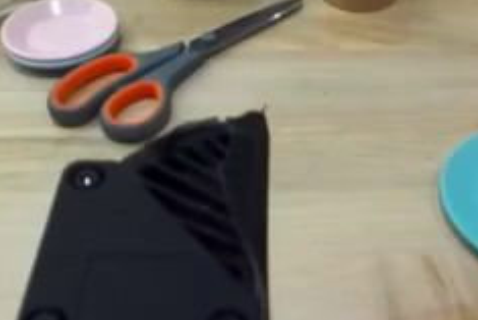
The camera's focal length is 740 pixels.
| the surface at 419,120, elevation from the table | 0.0cm. |
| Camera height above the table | 29.4cm. |
